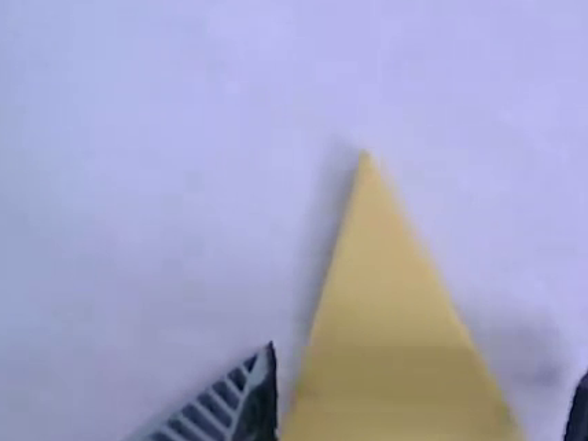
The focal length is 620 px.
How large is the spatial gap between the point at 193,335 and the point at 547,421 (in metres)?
0.074

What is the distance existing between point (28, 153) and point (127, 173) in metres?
0.020

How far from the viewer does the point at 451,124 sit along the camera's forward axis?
0.114 meters

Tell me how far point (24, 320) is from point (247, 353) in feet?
0.157

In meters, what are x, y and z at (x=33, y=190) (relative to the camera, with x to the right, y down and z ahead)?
(-0.052, -0.006, 0.127)

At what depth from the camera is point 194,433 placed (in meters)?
0.093

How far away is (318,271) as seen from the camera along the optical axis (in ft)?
0.399

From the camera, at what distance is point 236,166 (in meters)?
0.120

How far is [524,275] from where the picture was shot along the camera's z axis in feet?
0.382

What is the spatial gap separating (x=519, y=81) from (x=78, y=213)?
0.088 meters

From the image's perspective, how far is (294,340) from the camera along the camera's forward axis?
0.125 m

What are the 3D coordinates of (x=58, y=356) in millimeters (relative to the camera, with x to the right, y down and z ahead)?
(-50, 29, 133)

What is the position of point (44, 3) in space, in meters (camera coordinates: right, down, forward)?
(-0.046, -0.040, 0.120)

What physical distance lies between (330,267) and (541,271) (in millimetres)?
40

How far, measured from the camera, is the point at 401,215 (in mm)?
116

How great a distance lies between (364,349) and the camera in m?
0.119

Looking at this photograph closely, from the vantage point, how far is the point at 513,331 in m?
0.119

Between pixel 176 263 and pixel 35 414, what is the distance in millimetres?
48
